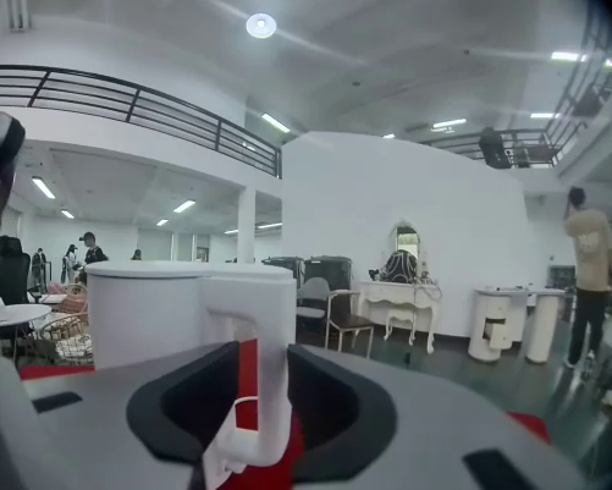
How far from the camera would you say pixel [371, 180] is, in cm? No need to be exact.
279 cm or so.
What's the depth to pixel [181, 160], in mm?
I'd say 2137 mm.
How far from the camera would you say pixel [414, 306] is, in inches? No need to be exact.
It's 79 in away.
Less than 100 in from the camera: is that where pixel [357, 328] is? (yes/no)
Yes
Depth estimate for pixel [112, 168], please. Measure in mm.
About 1933 mm.
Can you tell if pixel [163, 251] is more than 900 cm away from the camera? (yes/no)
No
